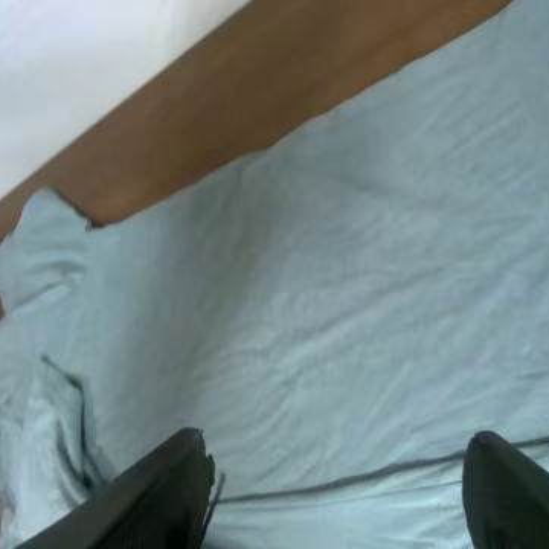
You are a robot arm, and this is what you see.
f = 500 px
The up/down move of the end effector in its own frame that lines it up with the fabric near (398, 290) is 7.8 cm down.
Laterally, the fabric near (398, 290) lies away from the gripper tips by 4.1 cm to the right.
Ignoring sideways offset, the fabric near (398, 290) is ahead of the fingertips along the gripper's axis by 22.6 cm.
